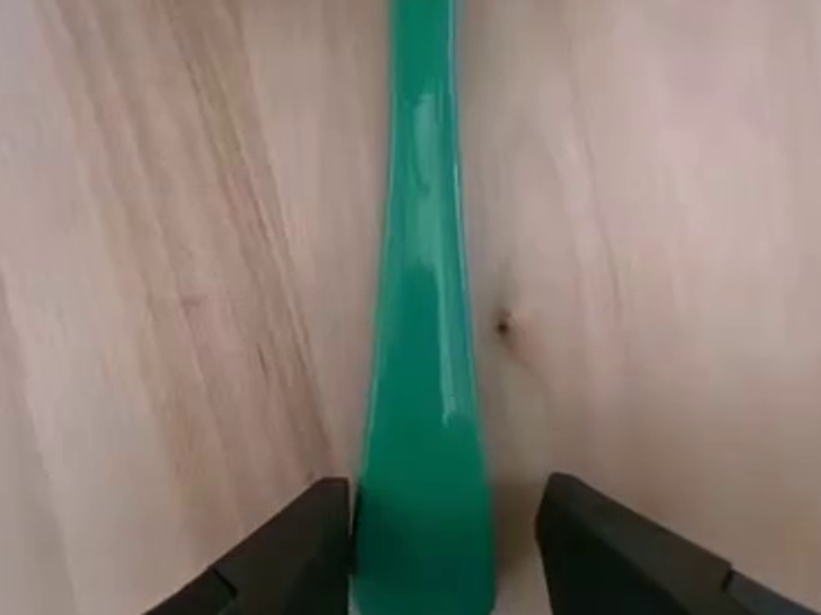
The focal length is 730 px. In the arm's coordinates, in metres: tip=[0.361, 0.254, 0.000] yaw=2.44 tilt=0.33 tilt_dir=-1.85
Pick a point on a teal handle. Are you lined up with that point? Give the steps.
Teal handle: at (425, 587)
Going straight down, the gripper lands at: (454, 512)
Offset right in the picture: about -0.005 m
Offset up in the picture: about -0.012 m
Picture right, in the arm's axes = (cos(yaw), sin(yaw)) = (cos(2.44), sin(2.44)) = (-0.764, 0.645)
Picture up, in the arm's axes = (-sin(yaw), cos(yaw)) = (-0.645, -0.764)
Move = offset right * picture right + offset up * picture up = -0.005 * (-0.764, 0.645) + (-0.012) * (-0.645, -0.764) = (0.012, 0.006) m
Target = tip + move = (0.361, 0.254) + (0.012, 0.006) = (0.373, 0.260) m
Distance to move = sqrt(0.012^2 + 0.006^2) = 0.013 m
Lined up (within 0.02 m)? 0.013 < 0.02, so yes
